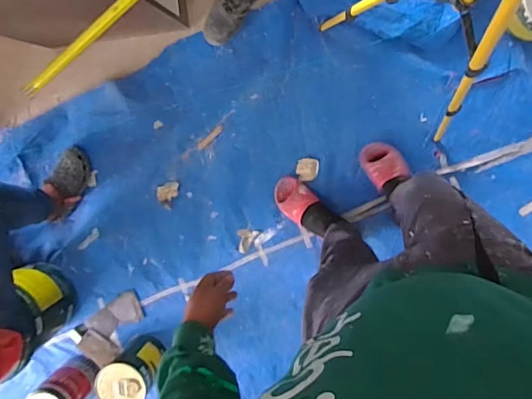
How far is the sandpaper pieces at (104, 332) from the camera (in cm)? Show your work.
Endpoints: (84, 355), (140, 300)
Physical size ≈ 28.2 cm
Apparent size = √((140 − 84)² + (355 − 300)²) = 78 px
Focal length ≈ 450 px
Depth = focal length × physical size ÷ apparent size = 450 × 28.2 ÷ 78 = 162.7 cm
